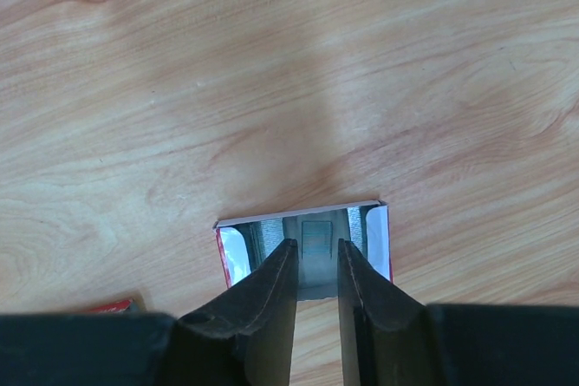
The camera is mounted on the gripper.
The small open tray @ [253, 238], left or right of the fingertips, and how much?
left by 0.8 inches

